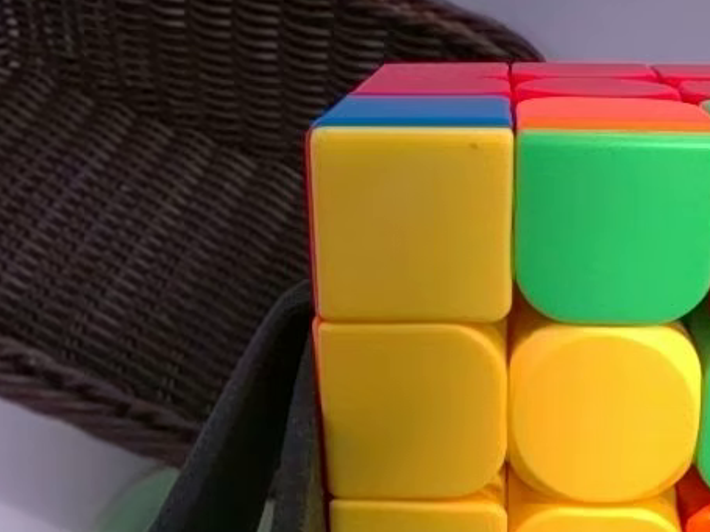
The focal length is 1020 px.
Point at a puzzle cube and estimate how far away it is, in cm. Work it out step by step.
Location: (604, 378)
Endpoints: (510, 400), (698, 419)
Size in the image = √((698 − 510)² + (419 − 400)²) = 189 px
True size ≈ 2.0 cm
Depth = focal length × true size / size in the image = 1020 × 2.0 / 189 = 10.8 cm
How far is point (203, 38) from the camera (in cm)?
41.4
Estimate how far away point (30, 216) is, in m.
0.423
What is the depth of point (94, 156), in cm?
44.2
